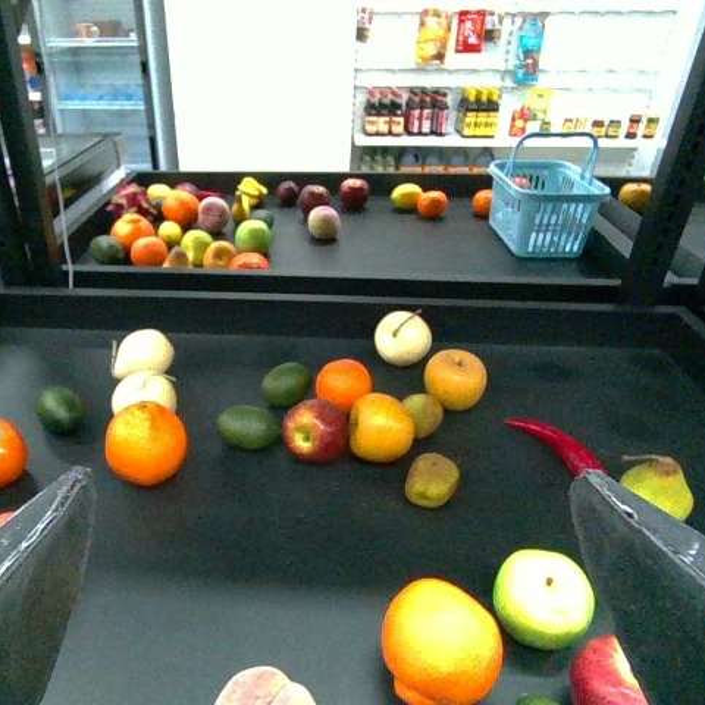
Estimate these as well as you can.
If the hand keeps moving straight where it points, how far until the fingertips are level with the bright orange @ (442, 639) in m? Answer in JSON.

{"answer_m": 0.210}

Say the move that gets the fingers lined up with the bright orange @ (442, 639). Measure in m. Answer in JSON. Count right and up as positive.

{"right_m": 0.119, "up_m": -0.350}

